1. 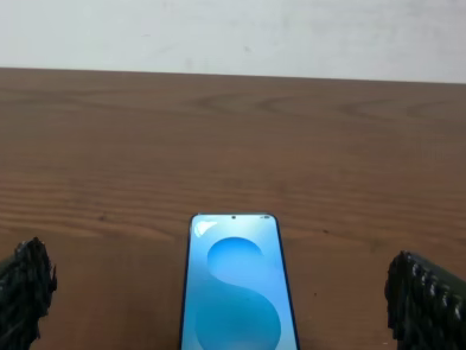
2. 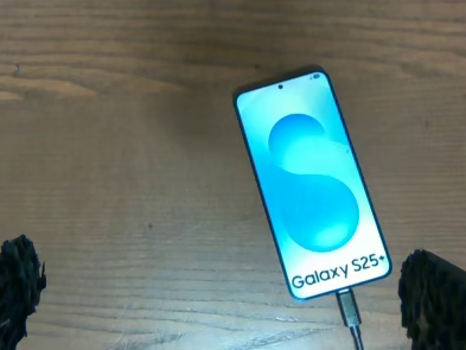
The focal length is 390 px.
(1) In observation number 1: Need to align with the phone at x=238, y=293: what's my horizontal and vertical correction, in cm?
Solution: 1.4 cm to the right / 14.9 cm down
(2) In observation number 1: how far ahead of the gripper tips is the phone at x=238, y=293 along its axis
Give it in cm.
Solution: ~12.6 cm
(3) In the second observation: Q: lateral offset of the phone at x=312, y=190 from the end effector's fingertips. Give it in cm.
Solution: 6.7 cm to the right
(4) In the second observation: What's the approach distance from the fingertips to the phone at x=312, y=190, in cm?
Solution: ~16.4 cm
